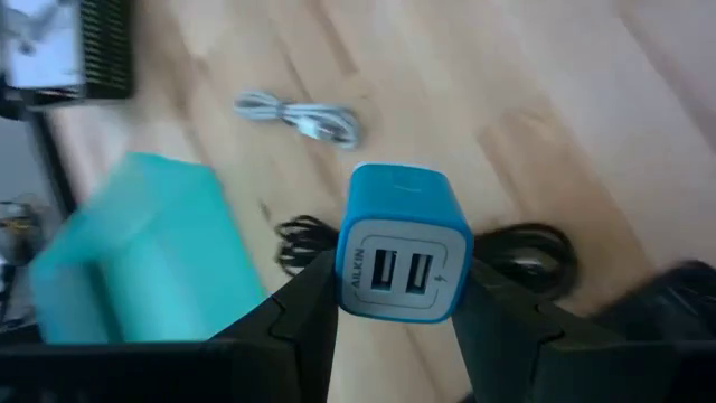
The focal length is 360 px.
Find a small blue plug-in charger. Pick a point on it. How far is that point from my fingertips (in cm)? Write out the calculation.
Where the fingertips would meet: at (394, 268), depth ≈ 11.0 cm
Small blue plug-in charger: at (404, 255), depth ≈ 9.1 cm
Ahead = object depth − fingertip depth = 9.1 − 11.0 = -1.9 cm
Right of the fingertips ≈ 0.1 cm
Down from the fingertips ≈ -0.6 cm
Total distance = √(ahead² + right² + down²) = √((-1.9)² + 0.1² + (-0.6)²) = 2.0 cm
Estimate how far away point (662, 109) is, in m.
0.18
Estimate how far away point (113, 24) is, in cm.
35.4
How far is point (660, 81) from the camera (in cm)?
18.5
